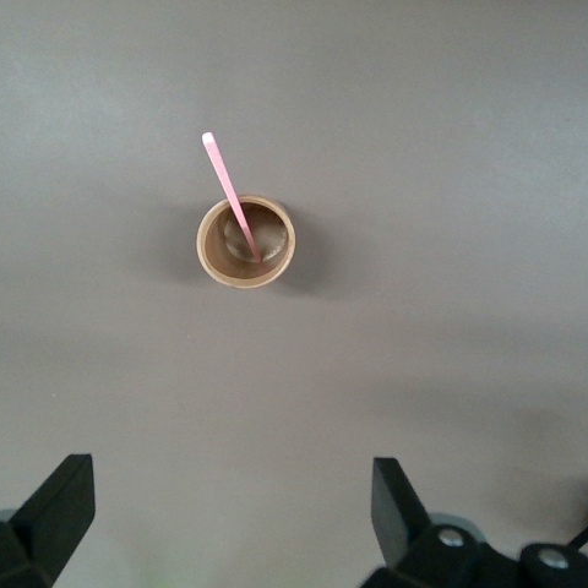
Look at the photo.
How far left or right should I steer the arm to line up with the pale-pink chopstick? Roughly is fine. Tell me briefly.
That's 3cm to the left.
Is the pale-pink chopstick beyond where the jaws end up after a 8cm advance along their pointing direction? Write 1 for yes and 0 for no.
1
